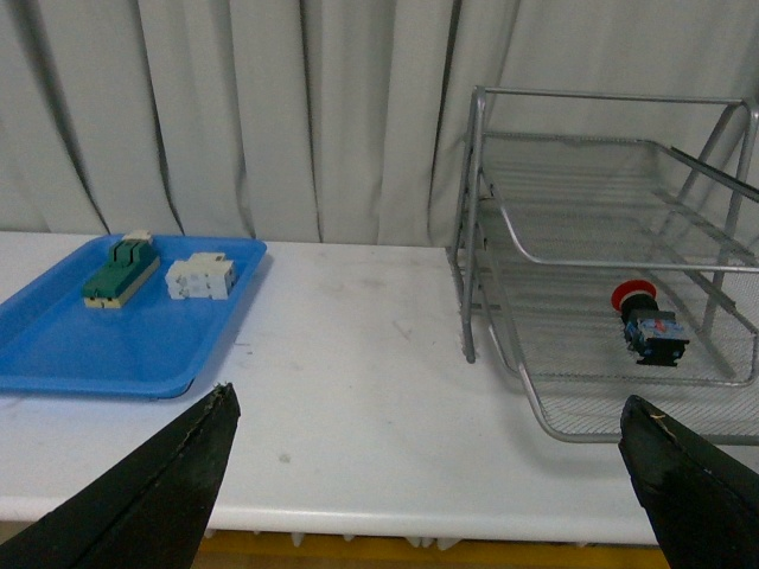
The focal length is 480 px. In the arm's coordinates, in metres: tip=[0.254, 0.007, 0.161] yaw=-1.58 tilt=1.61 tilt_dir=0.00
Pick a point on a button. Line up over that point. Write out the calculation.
Button: pixel (648, 321)
Spot straight below the gripper: below the image
Gap right in the image ≈ 0.212 m
Gap up in the image ≈ 0.243 m
Image right, in the arm's axes = (cos(yaw), sin(yaw)) = (cos(-1.58), sin(-1.58)) = (-0.009, -1.000)
Image up, in the arm's axes = (-sin(yaw), cos(yaw)) = (1.000, -0.009)
Move = gap right * image right + gap up * image up = 0.212 * (-0.009, -1.000) + 0.243 * (1.000, -0.009) = (0.241, -0.214) m
Target = tip + move = (0.254, 0.007) + (0.241, -0.214) = (0.495, -0.207) m
Distance to move = sqrt(0.241^2 + (-0.214)^2) = 0.322 m
Lined up before moving (within 0.02 m)? 0.322 >= 0.02, so no
